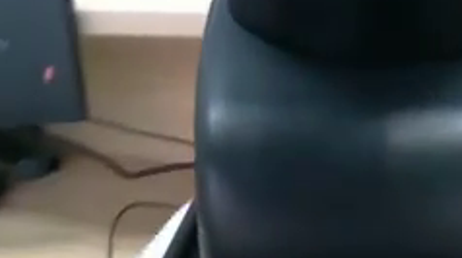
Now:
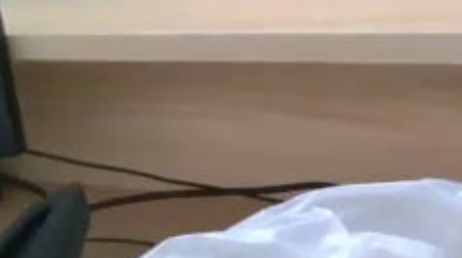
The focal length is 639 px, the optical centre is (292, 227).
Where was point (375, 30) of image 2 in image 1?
hidden
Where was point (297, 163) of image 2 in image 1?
hidden
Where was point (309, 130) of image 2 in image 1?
hidden
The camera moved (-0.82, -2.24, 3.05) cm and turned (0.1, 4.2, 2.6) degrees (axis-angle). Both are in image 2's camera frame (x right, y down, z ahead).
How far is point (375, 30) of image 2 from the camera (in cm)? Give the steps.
In image 1: hidden, so can't triangulate
Depth by eye ≈ 37.6 cm
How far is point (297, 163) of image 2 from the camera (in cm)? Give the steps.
In image 1: hidden, so can't triangulate
Depth by eye ≈ 54.4 cm
